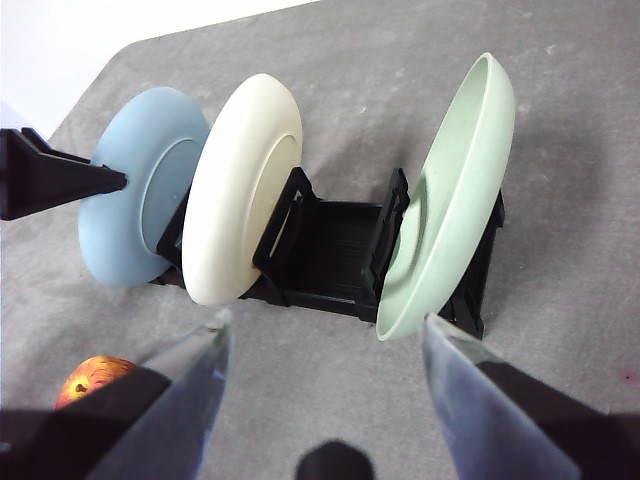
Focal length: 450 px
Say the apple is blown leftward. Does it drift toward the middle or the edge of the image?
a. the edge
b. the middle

a

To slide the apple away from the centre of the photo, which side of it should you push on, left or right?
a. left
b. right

b

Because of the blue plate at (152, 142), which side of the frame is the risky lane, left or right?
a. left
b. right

a

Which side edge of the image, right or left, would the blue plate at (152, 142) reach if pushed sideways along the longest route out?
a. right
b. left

a

